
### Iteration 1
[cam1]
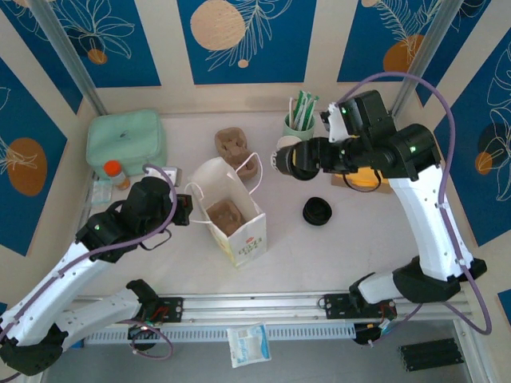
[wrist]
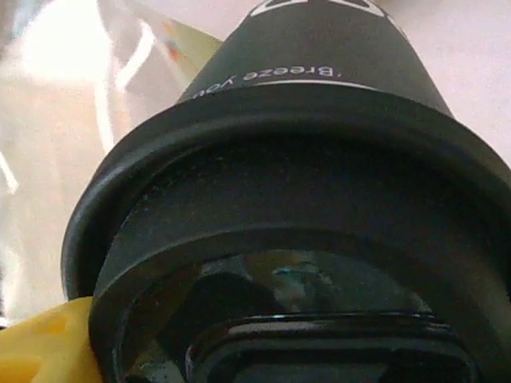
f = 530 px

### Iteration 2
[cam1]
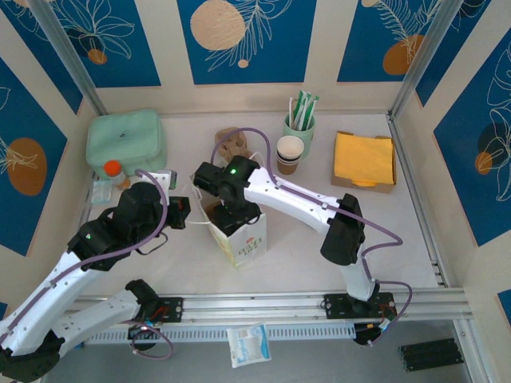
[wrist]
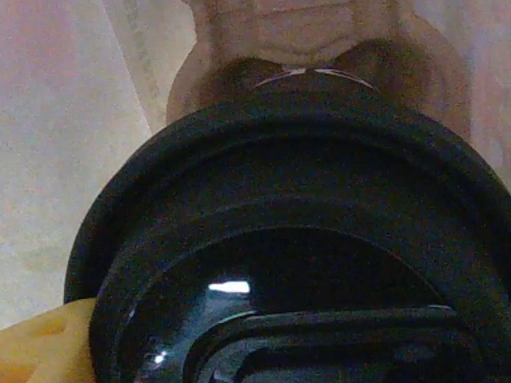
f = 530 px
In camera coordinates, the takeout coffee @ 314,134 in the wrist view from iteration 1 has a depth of 3.0 inches.
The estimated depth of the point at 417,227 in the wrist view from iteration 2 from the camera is 2.7 inches.
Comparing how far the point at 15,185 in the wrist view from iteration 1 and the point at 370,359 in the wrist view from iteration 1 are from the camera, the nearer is the point at 370,359 in the wrist view from iteration 1.
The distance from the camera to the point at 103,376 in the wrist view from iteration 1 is 3.6 inches.
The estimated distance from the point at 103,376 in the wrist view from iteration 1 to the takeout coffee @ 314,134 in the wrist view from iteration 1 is 2.1 inches.
